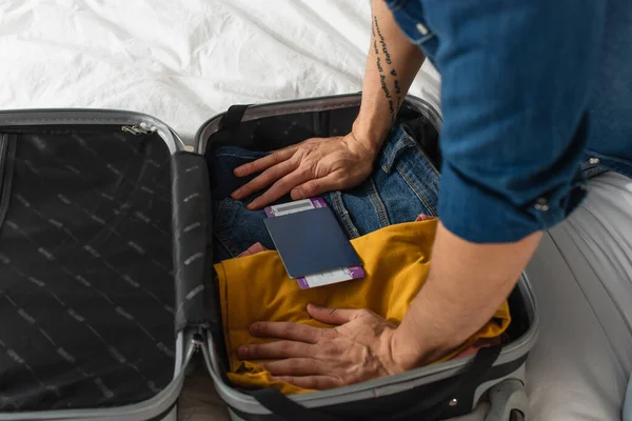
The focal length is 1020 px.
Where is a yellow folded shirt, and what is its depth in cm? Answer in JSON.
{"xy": [291, 303], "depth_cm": 125.1}
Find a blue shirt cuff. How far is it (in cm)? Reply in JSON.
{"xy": [499, 209], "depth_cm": 93.5}
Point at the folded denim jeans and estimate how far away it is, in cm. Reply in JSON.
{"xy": [352, 207], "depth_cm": 137.5}
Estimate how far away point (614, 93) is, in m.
1.122
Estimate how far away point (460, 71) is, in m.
0.892
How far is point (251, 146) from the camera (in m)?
1.461
